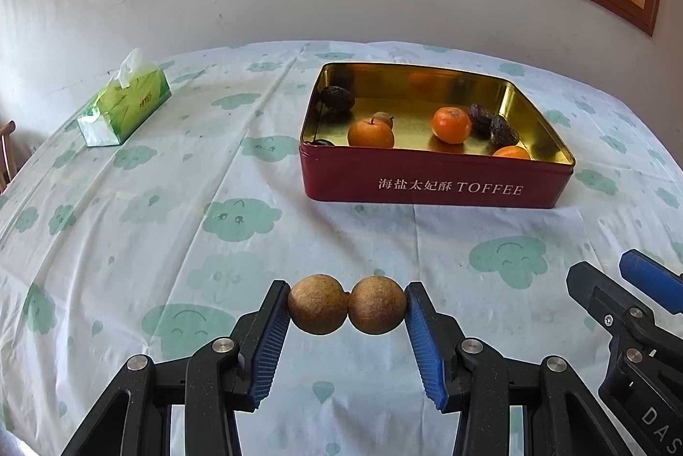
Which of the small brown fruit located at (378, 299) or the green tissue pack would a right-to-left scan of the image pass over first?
the small brown fruit
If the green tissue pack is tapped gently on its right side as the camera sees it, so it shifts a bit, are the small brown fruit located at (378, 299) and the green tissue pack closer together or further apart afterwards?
further apart
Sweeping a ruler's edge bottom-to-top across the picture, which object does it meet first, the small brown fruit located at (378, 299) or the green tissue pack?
the small brown fruit
